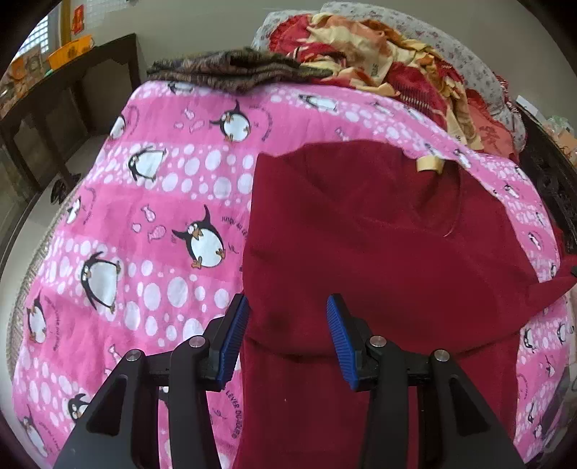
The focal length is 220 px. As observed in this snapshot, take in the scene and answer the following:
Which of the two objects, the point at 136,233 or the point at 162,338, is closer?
the point at 162,338

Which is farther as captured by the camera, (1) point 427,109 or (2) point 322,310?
(1) point 427,109

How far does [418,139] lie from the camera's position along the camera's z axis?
262 millimetres

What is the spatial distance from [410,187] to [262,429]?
26.0 centimetres

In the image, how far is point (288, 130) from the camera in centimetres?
21.9

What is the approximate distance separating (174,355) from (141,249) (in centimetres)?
14.5

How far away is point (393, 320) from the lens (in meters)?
0.156

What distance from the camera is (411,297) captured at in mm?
163

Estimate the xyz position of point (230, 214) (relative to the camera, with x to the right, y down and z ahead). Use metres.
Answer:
(-0.055, -0.026, 0.204)

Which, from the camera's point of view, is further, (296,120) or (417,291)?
(296,120)

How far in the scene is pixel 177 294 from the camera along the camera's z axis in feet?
0.533

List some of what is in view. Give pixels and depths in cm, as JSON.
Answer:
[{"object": "red sweater", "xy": [379, 260], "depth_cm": 17.8}, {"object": "pink bedspread", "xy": [152, 224], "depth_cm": 18.4}]

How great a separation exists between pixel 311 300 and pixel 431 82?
79.5 centimetres

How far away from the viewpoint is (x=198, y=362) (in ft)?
0.217

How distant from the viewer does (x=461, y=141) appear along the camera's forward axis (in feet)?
1.690

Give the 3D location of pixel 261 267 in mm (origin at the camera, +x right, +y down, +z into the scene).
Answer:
(-20, 19, 163)

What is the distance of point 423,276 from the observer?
17.0 centimetres

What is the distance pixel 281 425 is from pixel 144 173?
0.896ft
